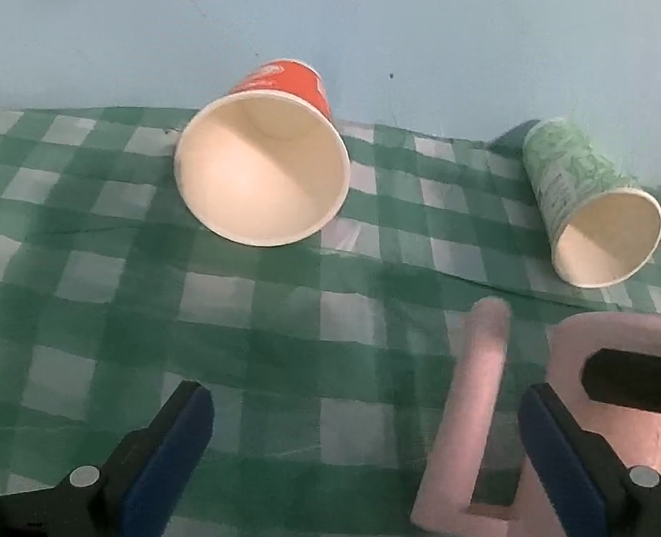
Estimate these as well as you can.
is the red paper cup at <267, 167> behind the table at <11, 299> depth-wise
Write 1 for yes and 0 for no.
1
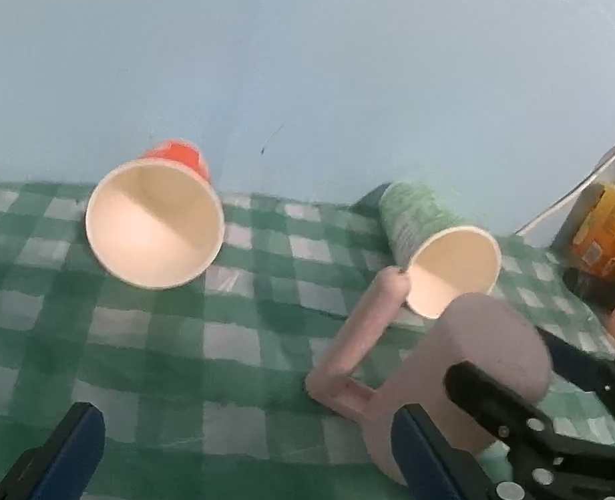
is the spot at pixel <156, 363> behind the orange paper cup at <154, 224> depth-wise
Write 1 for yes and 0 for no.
0
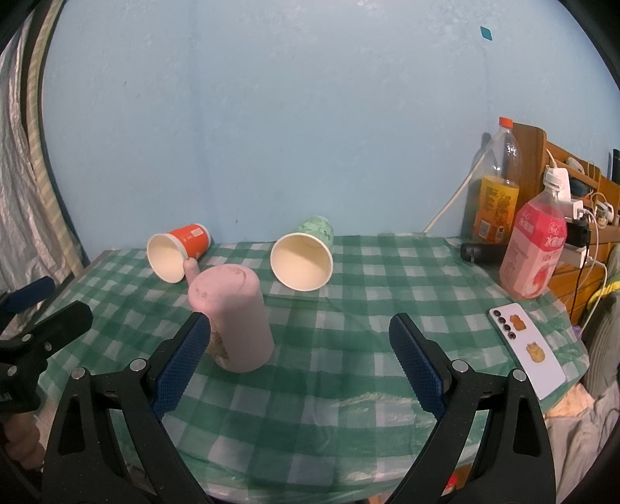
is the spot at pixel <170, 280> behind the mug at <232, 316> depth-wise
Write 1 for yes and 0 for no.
1
